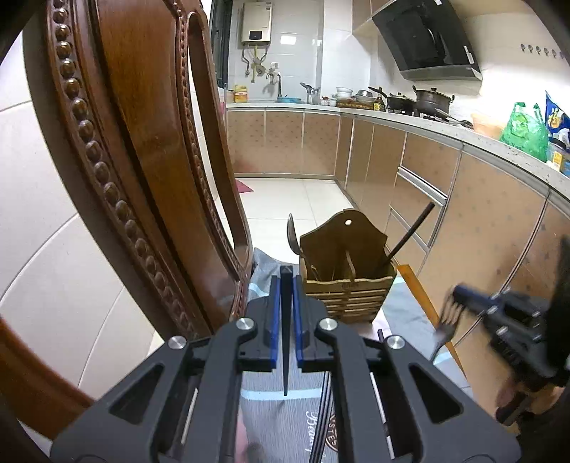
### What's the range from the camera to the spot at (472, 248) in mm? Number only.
549

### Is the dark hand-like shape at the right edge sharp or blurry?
blurry

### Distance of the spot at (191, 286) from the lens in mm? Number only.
180

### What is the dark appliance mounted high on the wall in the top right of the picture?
a range hood

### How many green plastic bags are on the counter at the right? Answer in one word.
One

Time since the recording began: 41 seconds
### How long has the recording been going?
41 seconds

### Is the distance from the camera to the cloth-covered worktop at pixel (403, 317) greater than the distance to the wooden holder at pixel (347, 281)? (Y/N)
Y.

